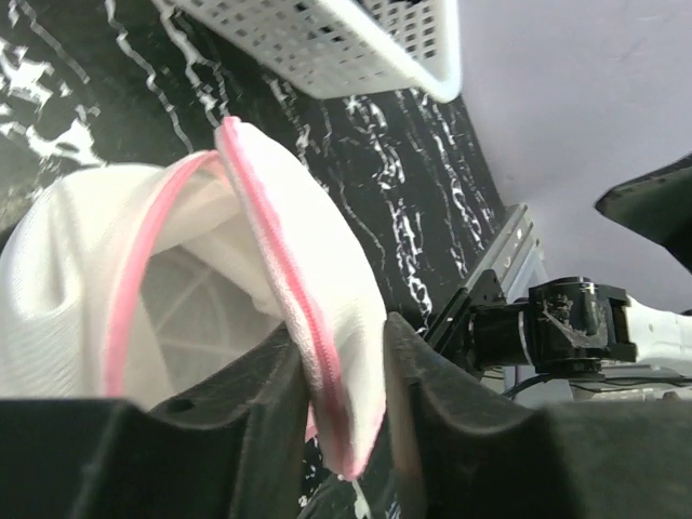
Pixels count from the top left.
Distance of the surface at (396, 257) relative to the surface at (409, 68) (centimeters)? About 18.0 cm.
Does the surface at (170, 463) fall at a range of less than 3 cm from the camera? No.
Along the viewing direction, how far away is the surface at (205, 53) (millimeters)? About 293 mm.
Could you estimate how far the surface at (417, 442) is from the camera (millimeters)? About 66 mm.
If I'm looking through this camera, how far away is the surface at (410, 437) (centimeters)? About 7.6 cm.
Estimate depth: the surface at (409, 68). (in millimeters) About 271 mm.
